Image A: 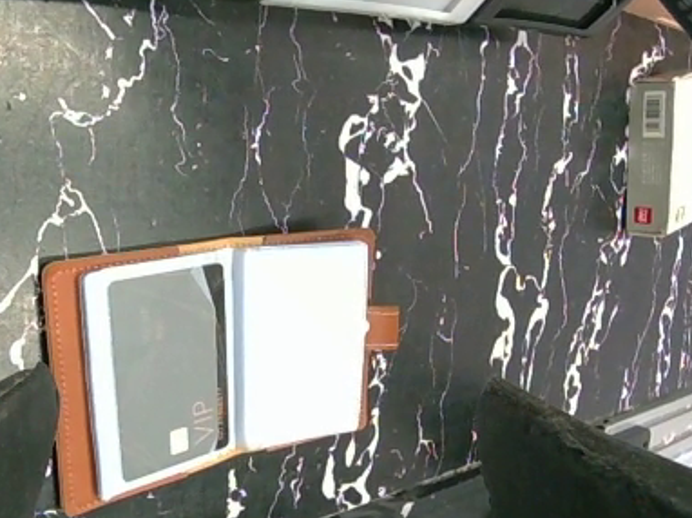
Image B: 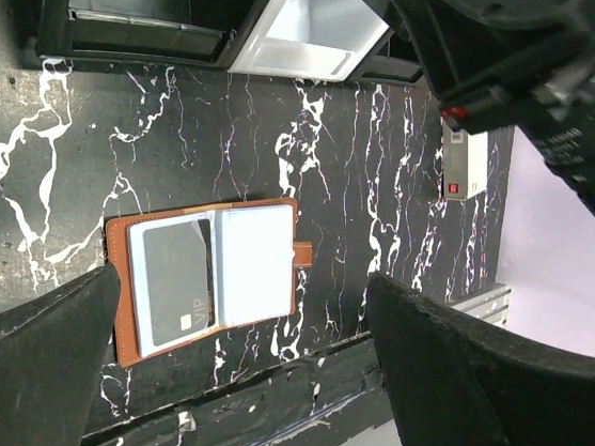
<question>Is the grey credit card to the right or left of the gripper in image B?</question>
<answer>left</answer>
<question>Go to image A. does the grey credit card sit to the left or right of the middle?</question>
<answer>left</answer>
